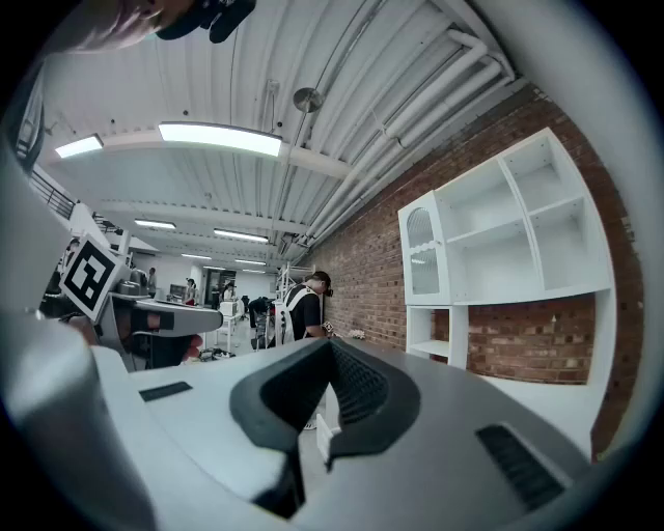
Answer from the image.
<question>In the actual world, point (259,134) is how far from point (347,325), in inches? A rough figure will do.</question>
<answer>I'd say 90 in.</answer>
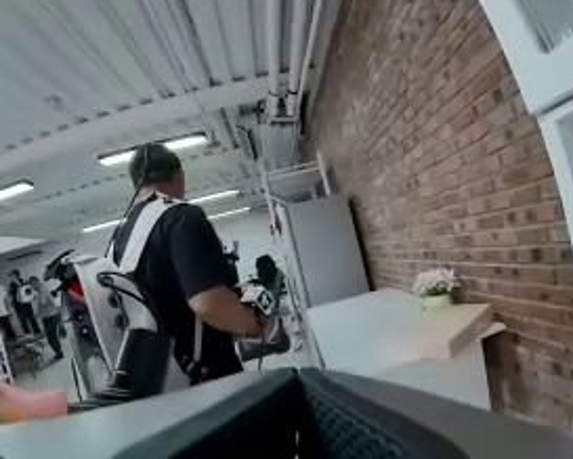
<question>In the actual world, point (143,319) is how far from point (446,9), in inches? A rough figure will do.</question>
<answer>I'd say 48 in.</answer>
